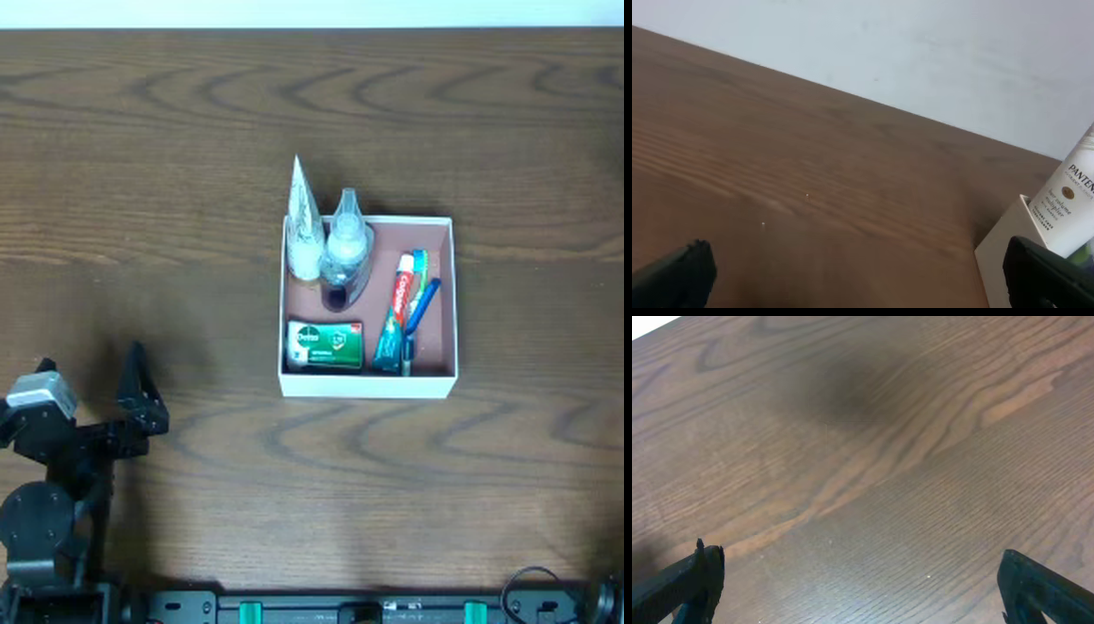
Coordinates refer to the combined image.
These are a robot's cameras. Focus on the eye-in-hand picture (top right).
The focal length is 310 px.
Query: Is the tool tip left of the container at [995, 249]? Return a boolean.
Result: true
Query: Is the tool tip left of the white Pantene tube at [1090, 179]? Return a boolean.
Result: true
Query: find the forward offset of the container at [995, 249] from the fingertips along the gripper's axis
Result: about 16.5 cm
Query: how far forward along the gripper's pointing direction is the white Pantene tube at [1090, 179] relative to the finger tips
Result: about 13.8 cm
